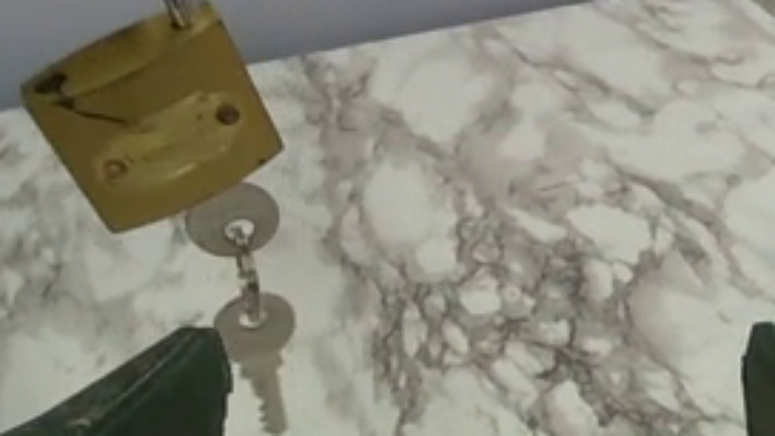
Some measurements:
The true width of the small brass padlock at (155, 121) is 3.0 centimeters.
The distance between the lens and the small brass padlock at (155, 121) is 16.6 centimeters.
